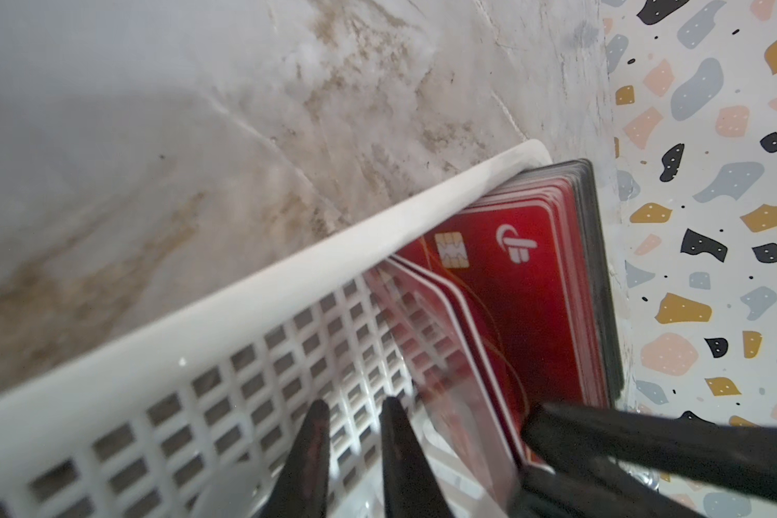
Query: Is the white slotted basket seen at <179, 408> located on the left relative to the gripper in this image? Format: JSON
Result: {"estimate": true}
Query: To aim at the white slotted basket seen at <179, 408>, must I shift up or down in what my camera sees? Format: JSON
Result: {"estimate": "up"}
